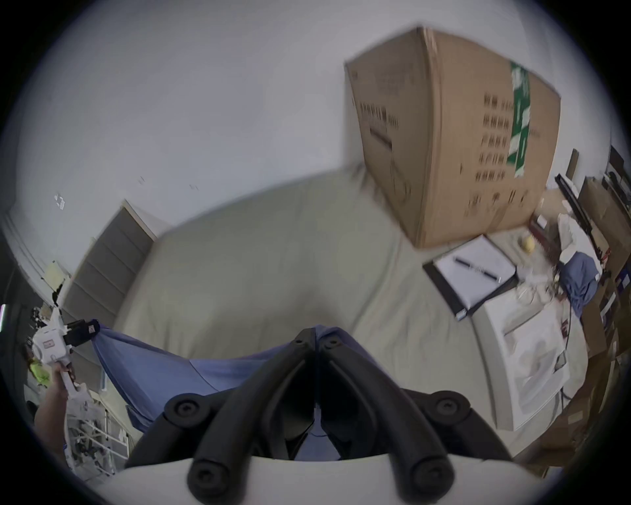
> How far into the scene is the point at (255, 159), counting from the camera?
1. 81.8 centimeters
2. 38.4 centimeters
1
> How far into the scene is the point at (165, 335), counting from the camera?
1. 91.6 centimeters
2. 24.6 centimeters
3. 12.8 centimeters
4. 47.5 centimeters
4
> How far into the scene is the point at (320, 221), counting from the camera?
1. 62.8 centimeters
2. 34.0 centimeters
1
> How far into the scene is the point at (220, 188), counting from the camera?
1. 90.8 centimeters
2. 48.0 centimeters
1
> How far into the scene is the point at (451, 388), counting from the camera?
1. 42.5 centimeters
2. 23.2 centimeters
2
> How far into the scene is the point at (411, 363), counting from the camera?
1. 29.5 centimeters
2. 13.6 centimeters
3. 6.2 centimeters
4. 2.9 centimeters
1
